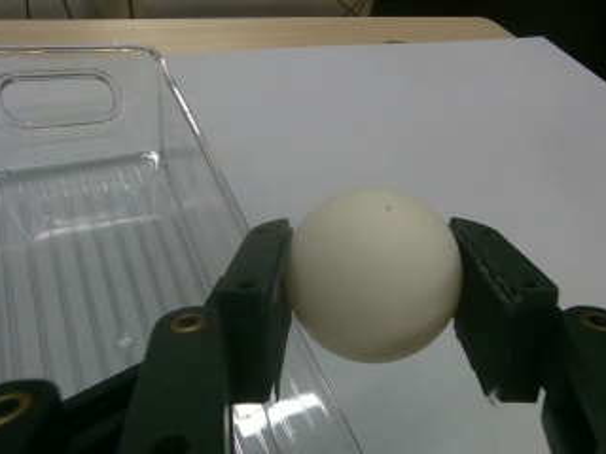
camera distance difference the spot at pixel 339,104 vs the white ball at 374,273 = 0.28 m
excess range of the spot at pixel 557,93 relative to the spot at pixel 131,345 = 0.27 m
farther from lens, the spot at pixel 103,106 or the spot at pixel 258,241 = the spot at pixel 103,106
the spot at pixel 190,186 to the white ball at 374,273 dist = 0.17 m
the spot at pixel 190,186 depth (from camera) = 0.22 m
